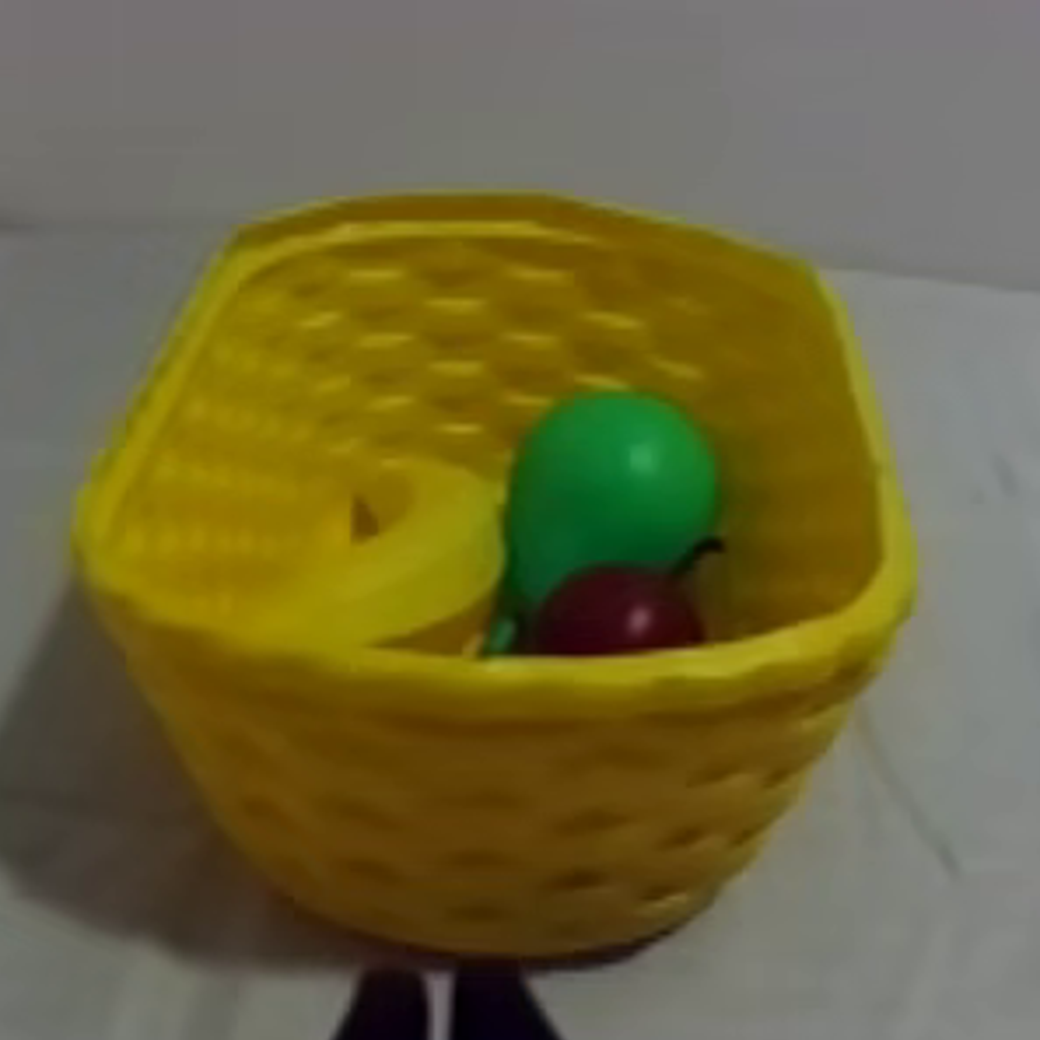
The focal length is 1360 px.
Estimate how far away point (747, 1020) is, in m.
0.322
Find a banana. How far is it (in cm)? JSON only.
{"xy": [407, 562], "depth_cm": 39.8}
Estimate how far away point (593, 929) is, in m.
0.321
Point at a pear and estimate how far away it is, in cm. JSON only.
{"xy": [607, 484], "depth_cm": 39.9}
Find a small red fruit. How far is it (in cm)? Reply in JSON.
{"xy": [621, 614], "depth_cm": 36.2}
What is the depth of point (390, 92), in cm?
64.2
